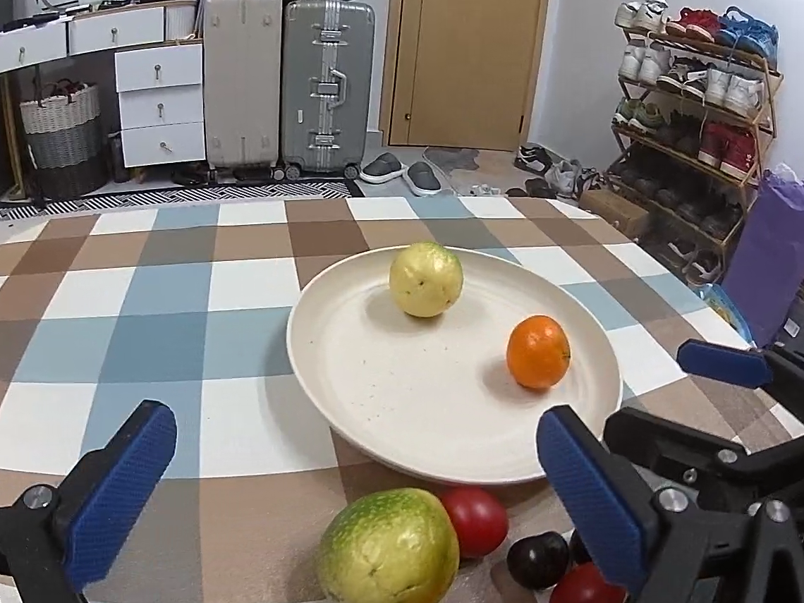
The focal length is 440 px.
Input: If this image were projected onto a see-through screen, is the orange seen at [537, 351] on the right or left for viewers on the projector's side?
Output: Right.
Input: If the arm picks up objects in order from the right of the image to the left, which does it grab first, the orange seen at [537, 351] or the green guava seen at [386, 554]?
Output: The orange.
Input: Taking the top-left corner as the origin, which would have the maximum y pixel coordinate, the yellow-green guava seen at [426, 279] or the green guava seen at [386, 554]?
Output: The green guava.
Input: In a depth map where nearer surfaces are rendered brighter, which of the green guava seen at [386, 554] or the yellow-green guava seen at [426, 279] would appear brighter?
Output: The green guava.
